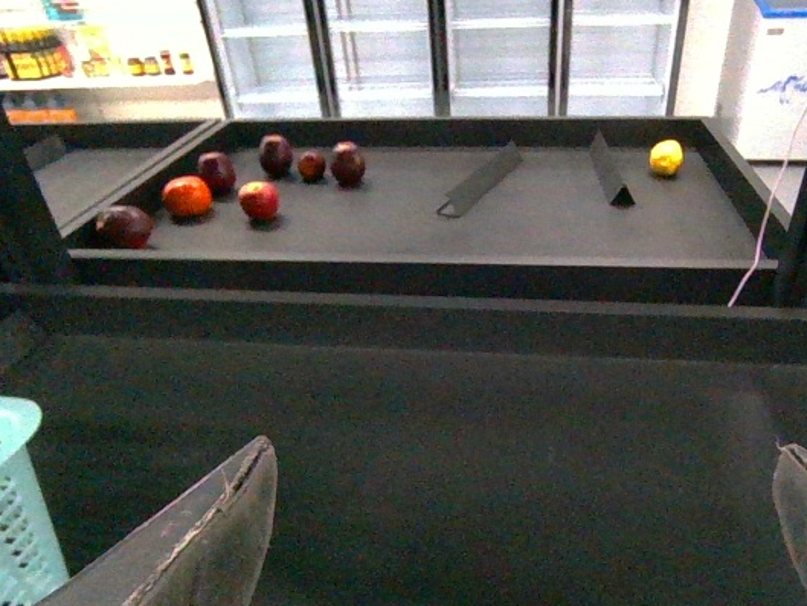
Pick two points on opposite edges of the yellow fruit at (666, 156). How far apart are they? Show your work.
Real size: about 8.4 cm
Edge pixels: (666, 139), (666, 177)
Size in the image = 177 - 139 = 38 px
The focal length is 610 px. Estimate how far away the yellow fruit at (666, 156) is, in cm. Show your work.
Depth = focal length * real size / size in the image = 610 * 8.4 / 38 = 134.8 cm
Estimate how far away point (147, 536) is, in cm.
7.5
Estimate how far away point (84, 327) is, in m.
0.862
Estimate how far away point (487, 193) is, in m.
1.297
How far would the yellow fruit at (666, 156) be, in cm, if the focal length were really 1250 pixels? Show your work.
Depth = focal length * real size / size in the image = 1250 * 8.4 / 38 = 276.3 cm
